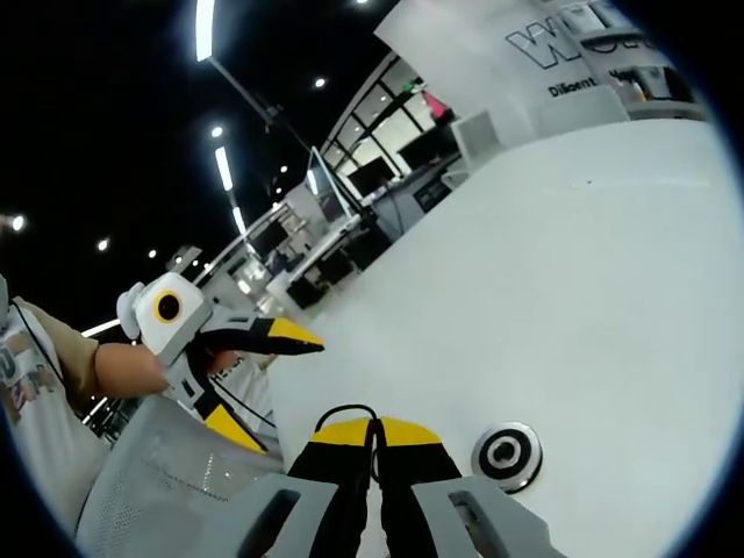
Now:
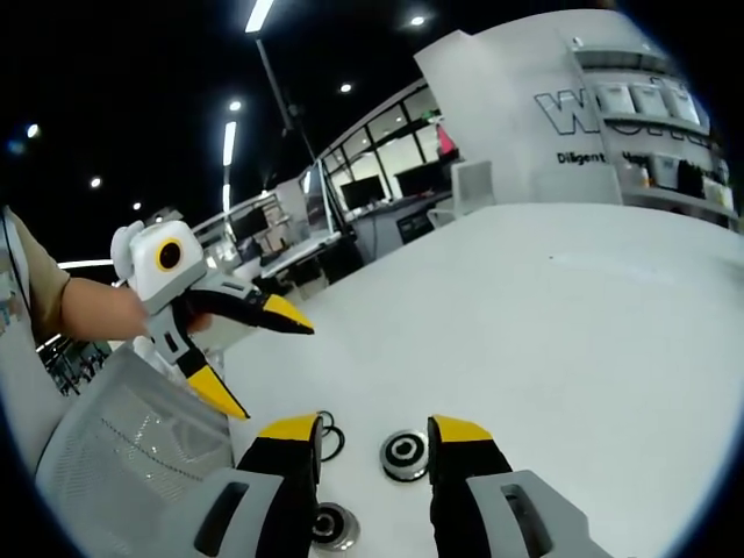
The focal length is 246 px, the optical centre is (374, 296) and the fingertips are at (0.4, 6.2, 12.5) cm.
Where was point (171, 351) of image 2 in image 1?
[189, 397]
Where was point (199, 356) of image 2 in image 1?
[214, 396]
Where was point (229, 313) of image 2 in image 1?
[242, 346]
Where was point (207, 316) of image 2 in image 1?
[226, 353]
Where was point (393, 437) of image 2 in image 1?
[486, 438]
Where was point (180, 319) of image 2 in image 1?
[198, 362]
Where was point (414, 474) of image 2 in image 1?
[520, 484]
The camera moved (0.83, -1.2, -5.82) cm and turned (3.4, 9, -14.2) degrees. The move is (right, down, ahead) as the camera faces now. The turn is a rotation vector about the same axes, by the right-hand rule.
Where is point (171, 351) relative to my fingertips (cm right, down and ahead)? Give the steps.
In image 1: (189, 397)
Lens distortion: too large to triangulate
Estimated depth ≈ 13.8 cm
Right of the camera ≈ -15.7 cm
Down from the camera ≈ 4.3 cm
From the fingertips = (right, down, depth) − fingertips = (-15.7, 4.3, 13.8) − (0.4, 6.2, 12.5) = (-16.1, -1.9, 1.3) cm
Between the fingers? no
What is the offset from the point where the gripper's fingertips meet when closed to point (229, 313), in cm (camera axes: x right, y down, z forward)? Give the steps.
In image 1: (242, 346)
Lens distortion: too large to triangulate
Estimated depth ≈ 19.6 cm
Right of the camera ≈ -13.2 cm
Down from the camera ≈ 1.6 cm
From the fingertips = (right, down, depth) − fingertips = (-13.2, 1.6, 19.6) − (0.4, 6.2, 12.5) = (-13.6, -4.6, 7.1) cm
Between the fingers? no
